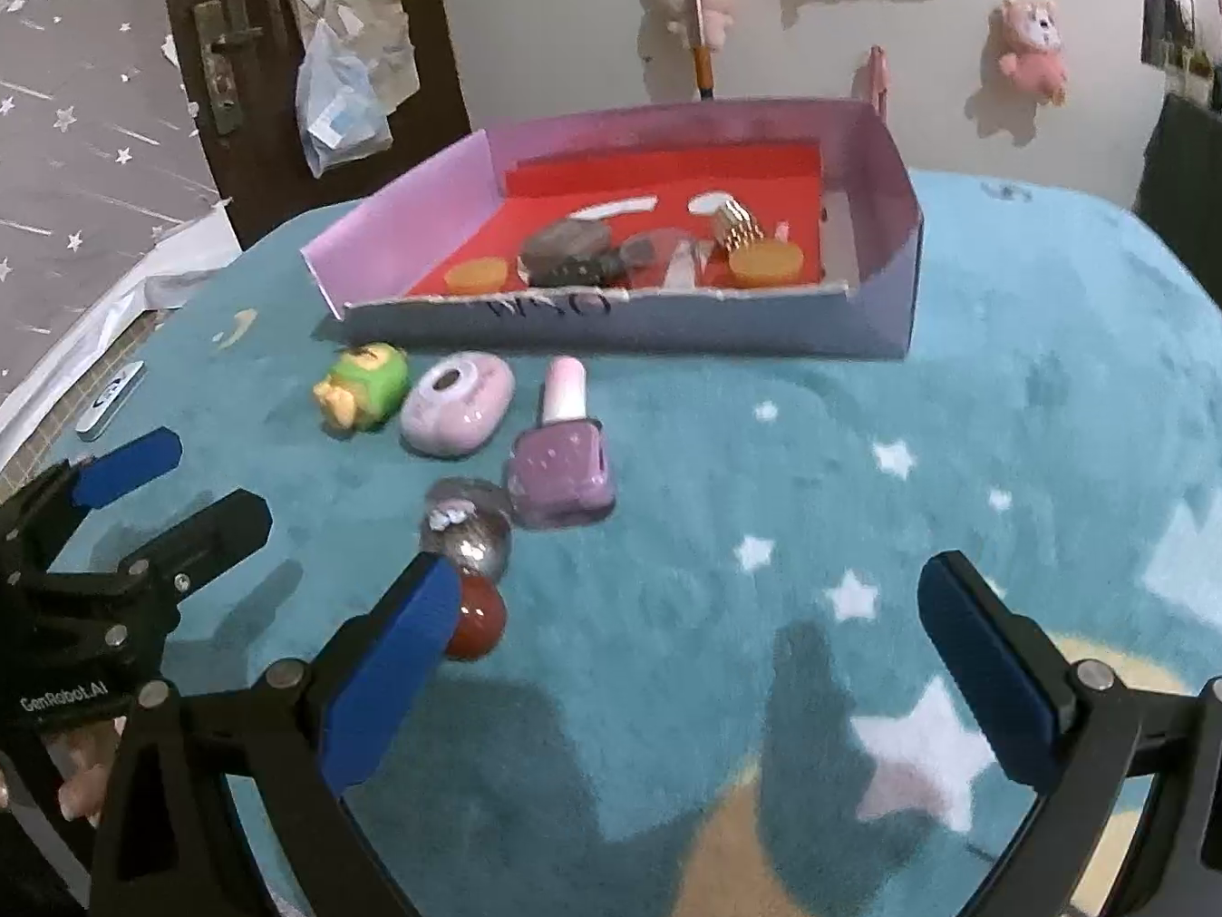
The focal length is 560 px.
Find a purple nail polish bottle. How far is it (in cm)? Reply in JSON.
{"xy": [557, 473], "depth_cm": 17.9}
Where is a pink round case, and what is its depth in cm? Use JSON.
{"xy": [457, 404], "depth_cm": 20.6}
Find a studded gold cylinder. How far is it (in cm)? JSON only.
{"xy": [733, 228], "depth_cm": 29.1}
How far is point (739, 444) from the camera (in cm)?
20.4
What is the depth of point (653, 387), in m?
0.23
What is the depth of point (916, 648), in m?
0.14
